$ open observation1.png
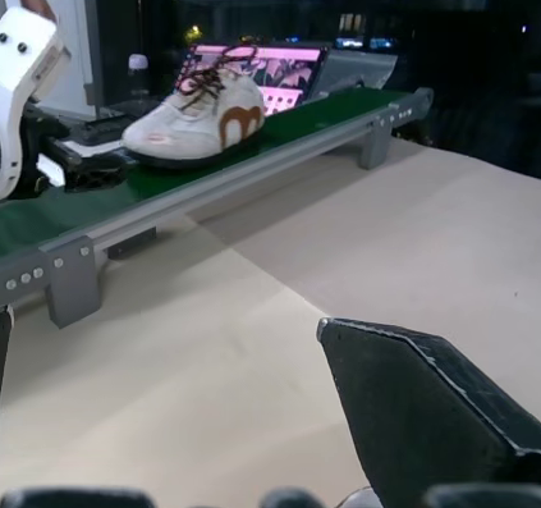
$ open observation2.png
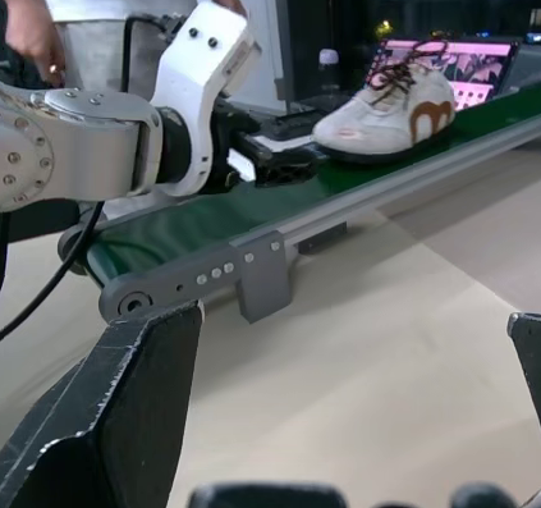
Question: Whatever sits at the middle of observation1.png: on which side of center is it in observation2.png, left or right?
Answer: Right.

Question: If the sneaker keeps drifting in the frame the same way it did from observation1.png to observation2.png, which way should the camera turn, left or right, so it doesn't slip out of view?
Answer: Right.

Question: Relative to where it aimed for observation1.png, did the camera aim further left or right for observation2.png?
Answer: Left.

